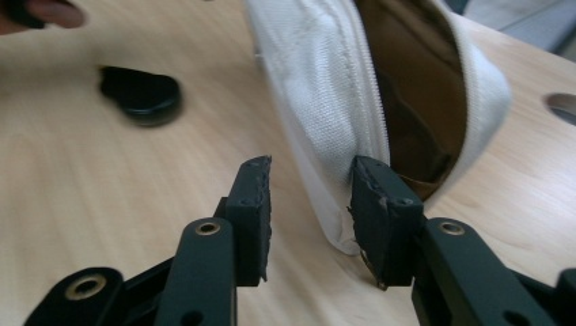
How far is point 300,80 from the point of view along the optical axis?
10.1cm

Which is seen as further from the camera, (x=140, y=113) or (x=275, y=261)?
(x=140, y=113)

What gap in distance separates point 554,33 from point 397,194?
2399 mm

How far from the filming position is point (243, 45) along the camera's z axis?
0.997 ft

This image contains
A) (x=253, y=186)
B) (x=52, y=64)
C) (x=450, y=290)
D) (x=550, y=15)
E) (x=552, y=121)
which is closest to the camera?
(x=450, y=290)

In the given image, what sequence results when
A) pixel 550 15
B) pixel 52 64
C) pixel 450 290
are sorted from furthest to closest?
pixel 550 15 → pixel 52 64 → pixel 450 290

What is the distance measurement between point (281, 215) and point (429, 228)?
0.381ft

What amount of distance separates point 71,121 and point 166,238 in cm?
13.6

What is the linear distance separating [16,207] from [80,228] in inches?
1.81

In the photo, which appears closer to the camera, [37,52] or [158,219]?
[158,219]

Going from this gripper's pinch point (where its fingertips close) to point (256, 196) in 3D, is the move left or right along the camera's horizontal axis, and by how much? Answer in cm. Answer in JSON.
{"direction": "left", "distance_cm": 1.7}

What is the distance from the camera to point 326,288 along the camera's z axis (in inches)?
5.95

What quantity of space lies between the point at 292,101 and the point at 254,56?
210 mm

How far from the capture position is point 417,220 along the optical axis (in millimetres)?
73

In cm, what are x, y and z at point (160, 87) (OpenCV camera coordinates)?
(-9.7, -5.8, 22.7)

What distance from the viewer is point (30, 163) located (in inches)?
7.79

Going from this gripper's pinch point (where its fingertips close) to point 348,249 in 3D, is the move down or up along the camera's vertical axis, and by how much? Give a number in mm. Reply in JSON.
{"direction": "down", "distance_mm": 40}

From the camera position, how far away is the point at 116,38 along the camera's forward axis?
12.08 inches

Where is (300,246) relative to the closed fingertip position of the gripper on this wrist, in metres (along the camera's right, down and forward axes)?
(-0.001, 0.040, 0.053)

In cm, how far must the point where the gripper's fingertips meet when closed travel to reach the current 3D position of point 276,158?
9.6

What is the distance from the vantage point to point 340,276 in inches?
6.11

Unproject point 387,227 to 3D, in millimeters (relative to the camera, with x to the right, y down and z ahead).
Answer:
(25, 16, 74)

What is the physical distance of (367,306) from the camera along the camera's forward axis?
0.480 ft

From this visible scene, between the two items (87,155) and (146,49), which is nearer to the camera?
(87,155)

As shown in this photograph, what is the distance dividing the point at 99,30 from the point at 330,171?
1.108 feet

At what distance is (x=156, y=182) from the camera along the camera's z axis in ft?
0.625

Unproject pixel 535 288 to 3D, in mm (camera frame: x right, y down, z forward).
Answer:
(52, 26, 61)
